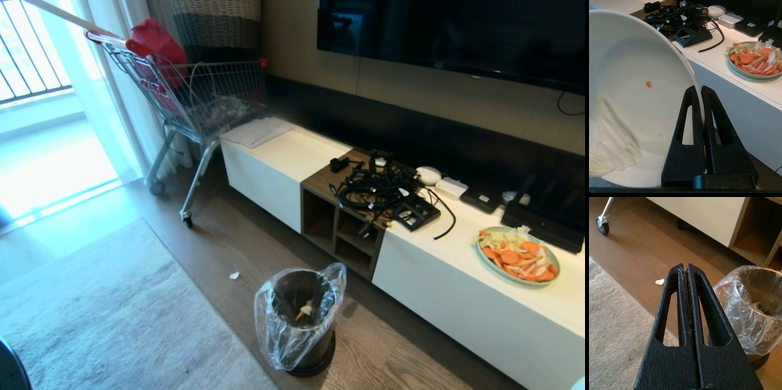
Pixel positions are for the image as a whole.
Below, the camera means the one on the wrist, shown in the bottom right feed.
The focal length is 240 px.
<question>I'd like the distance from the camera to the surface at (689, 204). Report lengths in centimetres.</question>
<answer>About 117.3 centimetres</answer>
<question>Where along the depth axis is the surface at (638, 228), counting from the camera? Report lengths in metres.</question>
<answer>About 1.343 metres</answer>
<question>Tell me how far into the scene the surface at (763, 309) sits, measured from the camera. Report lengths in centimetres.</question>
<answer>About 82.5 centimetres</answer>
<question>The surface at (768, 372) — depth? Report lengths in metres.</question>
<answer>About 0.892 metres</answer>
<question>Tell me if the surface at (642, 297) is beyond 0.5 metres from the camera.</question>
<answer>Yes</answer>
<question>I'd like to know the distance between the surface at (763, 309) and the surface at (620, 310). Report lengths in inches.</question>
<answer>About 21.2 inches</answer>
